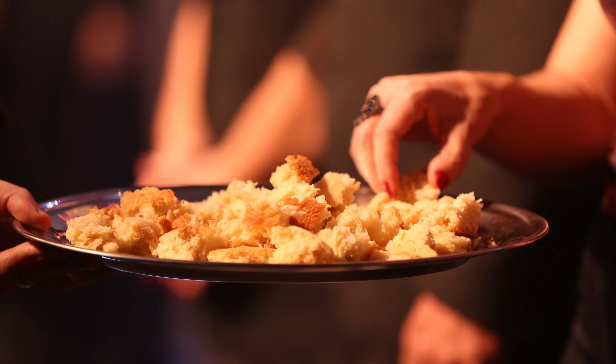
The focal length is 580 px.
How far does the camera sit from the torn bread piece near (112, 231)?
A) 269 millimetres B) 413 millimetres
B) 413 millimetres
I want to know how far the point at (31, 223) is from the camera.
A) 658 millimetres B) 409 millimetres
B) 409 millimetres
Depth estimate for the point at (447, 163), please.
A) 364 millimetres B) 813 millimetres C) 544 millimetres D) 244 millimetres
C) 544 millimetres
